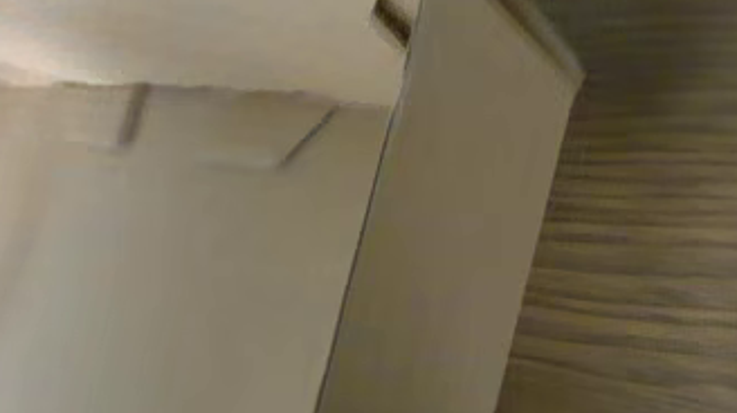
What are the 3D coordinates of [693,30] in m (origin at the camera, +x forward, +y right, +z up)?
(0.144, 0.067, 0.036)

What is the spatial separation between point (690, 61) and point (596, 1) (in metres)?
0.026

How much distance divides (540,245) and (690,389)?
0.048m

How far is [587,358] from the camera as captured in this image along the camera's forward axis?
0.546ft

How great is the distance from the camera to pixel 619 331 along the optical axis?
0.160 m

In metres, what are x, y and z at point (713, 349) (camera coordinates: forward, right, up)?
(0.146, 0.074, -0.030)

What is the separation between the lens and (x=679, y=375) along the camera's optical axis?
5.95 inches

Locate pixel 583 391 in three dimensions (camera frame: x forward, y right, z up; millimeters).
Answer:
(168, 52, -45)

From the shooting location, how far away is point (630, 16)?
6.05 inches

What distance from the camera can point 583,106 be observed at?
0.163m

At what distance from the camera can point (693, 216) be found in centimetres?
14.7

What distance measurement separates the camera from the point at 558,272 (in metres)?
0.170

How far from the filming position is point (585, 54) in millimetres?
161

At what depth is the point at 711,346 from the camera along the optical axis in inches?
5.74
